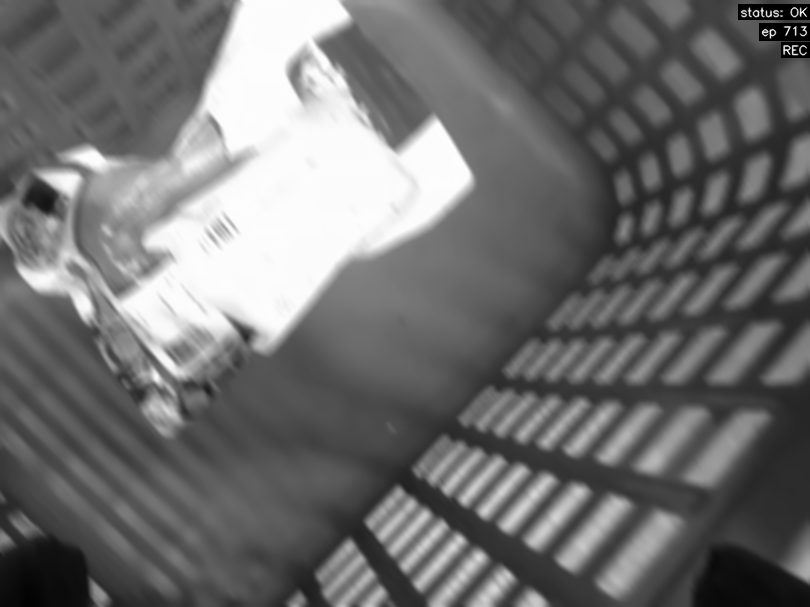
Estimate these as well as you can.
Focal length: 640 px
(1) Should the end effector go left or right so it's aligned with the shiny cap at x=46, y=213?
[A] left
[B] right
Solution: A
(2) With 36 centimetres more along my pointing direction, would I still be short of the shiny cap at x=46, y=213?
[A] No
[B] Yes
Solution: A
